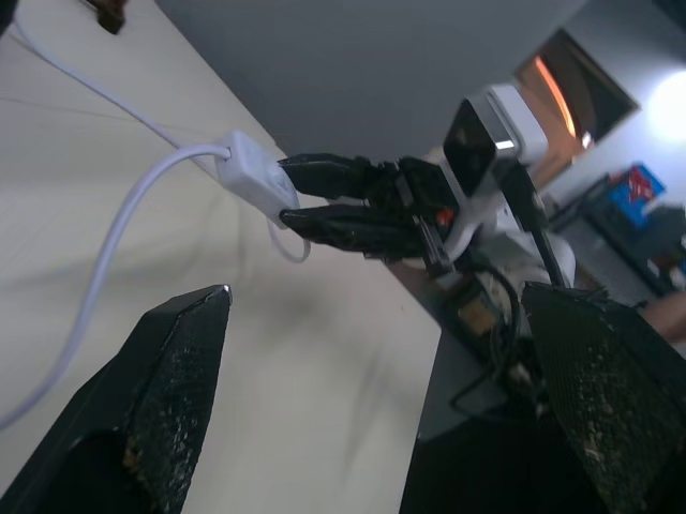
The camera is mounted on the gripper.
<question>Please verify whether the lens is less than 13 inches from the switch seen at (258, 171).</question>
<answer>Yes</answer>
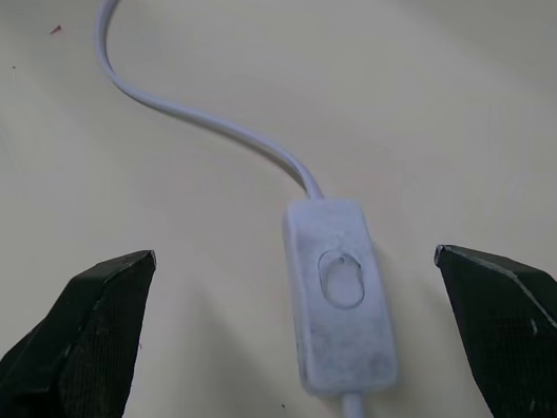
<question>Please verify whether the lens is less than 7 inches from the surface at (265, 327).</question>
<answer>Yes</answer>
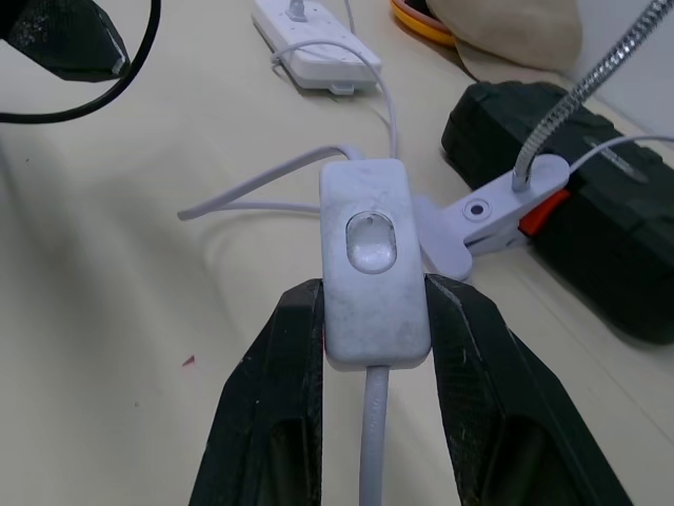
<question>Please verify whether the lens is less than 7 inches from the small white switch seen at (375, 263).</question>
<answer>Yes</answer>
